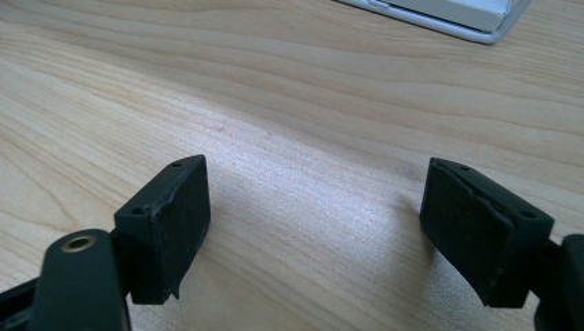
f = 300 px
What's the distance from my viewpoint to point 338,254?
(A) 0.214 m
(B) 0.466 m
(C) 0.098 m
(D) 0.045 m
C
does point 474,213 sit further than 0.2 m away from the lens
(A) No
(B) Yes
A
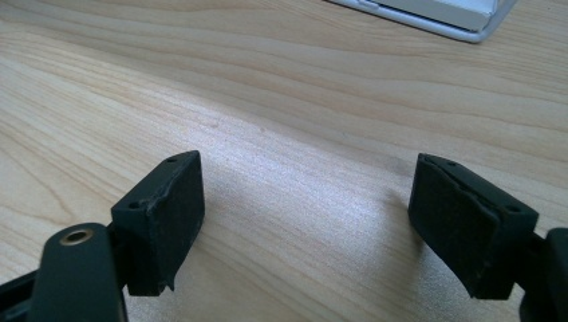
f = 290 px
What's the distance from my viewpoint to point 131,230?
(A) 0.061 m
(B) 0.033 m
A
does point 335,306 sit further than 0.04 m away from the lens
(A) No
(B) Yes
B
